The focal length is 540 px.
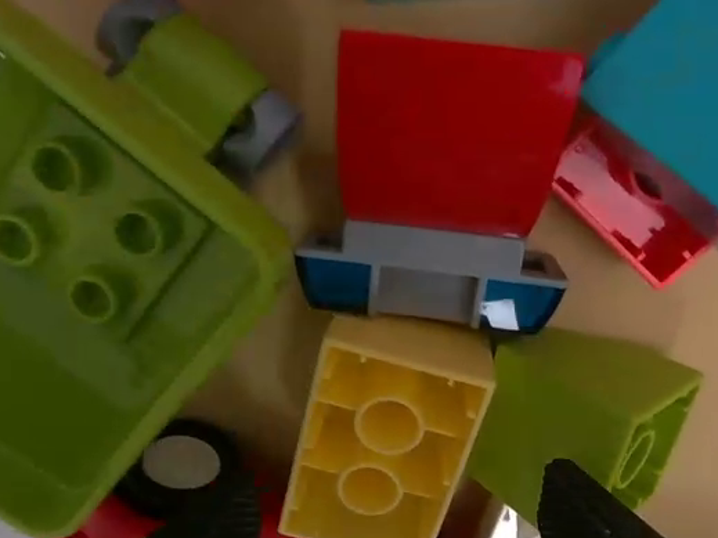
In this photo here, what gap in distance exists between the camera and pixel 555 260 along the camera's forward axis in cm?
11.0

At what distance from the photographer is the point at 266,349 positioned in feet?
0.418

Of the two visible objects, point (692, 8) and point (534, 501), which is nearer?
point (692, 8)

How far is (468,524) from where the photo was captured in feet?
0.424

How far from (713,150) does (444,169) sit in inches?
1.48

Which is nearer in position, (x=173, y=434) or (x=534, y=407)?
(x=534, y=407)

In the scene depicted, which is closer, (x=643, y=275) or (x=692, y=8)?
(x=692, y=8)

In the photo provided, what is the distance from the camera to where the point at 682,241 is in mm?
95

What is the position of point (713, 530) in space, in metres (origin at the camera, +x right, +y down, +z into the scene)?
(0.091, 0.067, 0.127)

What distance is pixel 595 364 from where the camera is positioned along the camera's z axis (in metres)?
0.103

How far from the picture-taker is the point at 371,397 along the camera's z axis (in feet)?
0.310

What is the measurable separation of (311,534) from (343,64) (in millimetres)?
88

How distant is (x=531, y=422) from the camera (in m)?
0.102

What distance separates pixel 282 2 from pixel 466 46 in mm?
43

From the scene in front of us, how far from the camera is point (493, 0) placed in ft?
0.316

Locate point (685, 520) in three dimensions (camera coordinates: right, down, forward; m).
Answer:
(0.083, 0.064, 0.127)

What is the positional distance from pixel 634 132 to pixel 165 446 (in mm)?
120

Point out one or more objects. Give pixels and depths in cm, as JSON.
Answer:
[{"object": "yellow block", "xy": [390, 428], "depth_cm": 9.9}]
